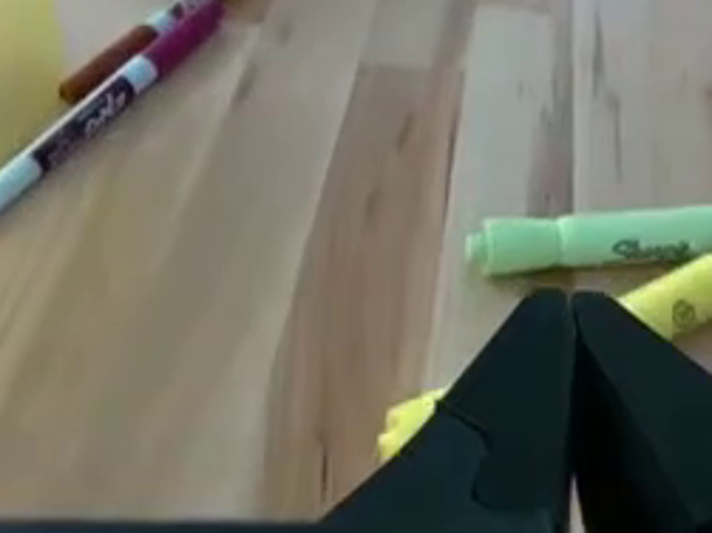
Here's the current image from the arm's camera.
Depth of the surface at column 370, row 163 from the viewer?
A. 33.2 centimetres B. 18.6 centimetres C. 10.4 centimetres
A

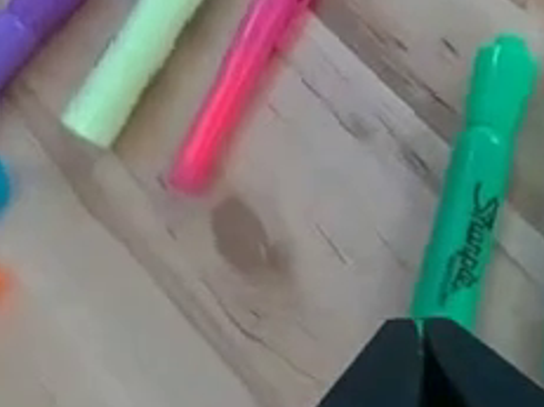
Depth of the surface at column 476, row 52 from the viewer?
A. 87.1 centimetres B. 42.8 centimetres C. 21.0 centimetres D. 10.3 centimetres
C

